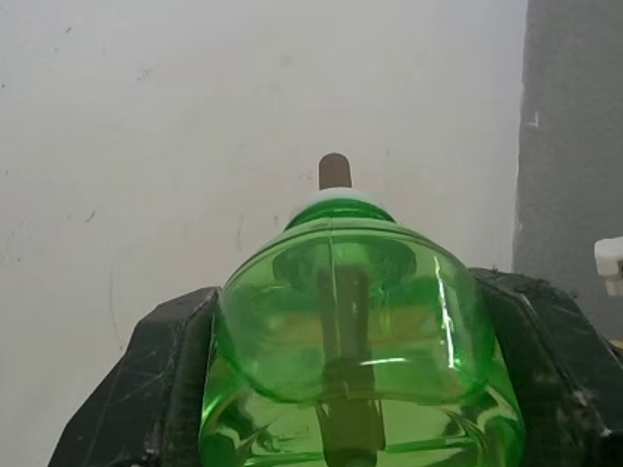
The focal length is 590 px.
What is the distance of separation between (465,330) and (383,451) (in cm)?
2.0

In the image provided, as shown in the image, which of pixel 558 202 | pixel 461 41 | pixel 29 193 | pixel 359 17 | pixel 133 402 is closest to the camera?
pixel 133 402

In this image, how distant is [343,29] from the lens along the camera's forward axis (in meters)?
0.328

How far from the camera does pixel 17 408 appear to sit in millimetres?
178

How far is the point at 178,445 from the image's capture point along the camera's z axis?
0.068m

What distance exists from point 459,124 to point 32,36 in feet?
1.265

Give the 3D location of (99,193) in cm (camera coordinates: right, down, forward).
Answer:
(-7.3, -1.4, 20.1)

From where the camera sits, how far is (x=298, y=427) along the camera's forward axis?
0.077 m

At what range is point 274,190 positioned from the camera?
28.6 cm

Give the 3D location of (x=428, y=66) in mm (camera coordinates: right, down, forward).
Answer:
(84, -120, 431)

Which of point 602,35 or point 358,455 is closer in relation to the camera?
point 358,455

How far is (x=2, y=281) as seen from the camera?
17.2cm

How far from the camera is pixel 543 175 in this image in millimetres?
663

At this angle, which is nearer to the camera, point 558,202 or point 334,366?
point 334,366

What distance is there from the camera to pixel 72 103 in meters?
0.189

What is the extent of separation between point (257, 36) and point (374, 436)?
22.3cm

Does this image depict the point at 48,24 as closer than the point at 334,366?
No

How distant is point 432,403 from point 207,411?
1.17 inches

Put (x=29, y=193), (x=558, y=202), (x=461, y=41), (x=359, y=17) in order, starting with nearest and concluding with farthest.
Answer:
1. (x=29, y=193)
2. (x=359, y=17)
3. (x=461, y=41)
4. (x=558, y=202)

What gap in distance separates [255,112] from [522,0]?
0.450 meters

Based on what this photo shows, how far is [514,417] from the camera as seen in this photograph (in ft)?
0.251

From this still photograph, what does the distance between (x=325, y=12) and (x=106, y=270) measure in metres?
0.184

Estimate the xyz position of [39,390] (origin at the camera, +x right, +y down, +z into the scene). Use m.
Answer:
(-0.088, 0.051, 0.185)
